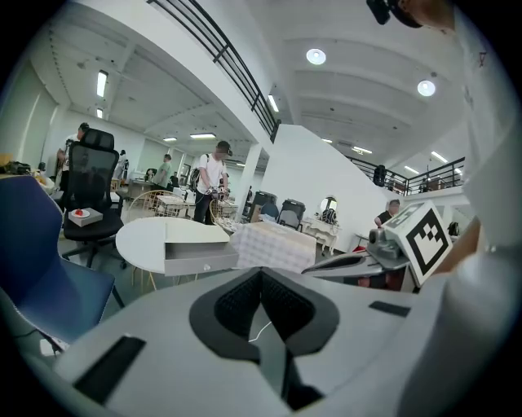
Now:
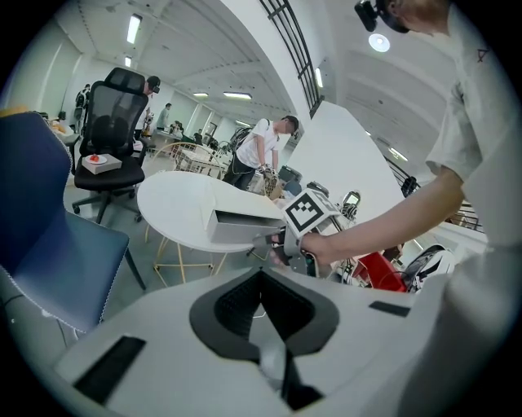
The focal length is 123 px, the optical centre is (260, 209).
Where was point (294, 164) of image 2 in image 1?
[265, 188]
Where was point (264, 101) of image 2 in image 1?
[228, 136]
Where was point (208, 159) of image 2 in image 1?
[182, 200]
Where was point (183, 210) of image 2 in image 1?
[149, 247]
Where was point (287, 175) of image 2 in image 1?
[261, 199]
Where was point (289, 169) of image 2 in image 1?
[262, 194]
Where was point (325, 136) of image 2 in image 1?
[288, 155]
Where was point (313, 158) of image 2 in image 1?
[283, 177]
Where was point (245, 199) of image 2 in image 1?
[195, 230]
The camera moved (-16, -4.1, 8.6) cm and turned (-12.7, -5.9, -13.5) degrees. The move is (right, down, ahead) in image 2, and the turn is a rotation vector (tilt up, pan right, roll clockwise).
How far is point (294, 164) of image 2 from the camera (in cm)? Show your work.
Same point in image 1: (265, 188)
Lens distortion: small
With the camera's turn undone = (265, 188) rotated by (12.7, 5.9, 13.5) degrees = (287, 162)
Disparity in x = 287 - 294 = -7 px, too small to triangulate
Depth ≈ 354.3 cm
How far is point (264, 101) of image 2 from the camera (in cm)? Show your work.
Same point in image 1: (228, 136)
Lens distortion: too large to triangulate
Depth ≈ 307.9 cm
